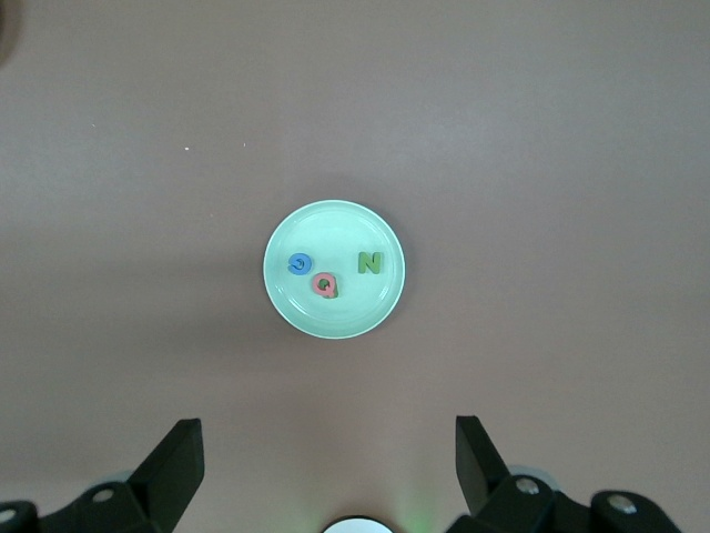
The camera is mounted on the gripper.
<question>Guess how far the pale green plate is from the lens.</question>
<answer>61.2 cm</answer>
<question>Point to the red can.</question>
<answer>I can't answer that: there isn't a red can in the photo.</answer>
